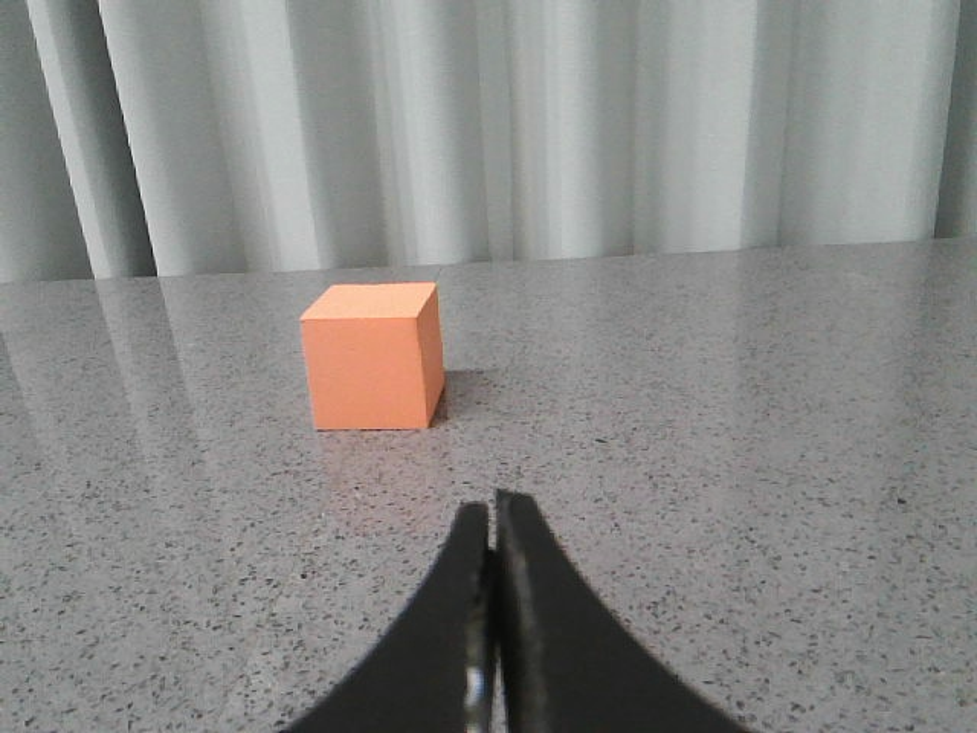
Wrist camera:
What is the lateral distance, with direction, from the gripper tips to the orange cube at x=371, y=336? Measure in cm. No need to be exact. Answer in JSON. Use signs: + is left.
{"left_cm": 6}
